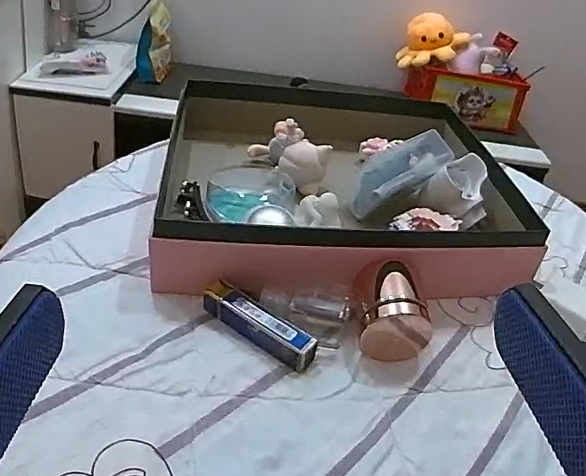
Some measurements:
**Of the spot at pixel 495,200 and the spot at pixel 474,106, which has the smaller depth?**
The spot at pixel 495,200.

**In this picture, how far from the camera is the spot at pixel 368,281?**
33.7 cm.

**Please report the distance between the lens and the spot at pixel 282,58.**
152.0 cm.

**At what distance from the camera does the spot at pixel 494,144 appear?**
134.0 cm.

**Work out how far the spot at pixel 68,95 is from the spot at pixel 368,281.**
112.3 cm.

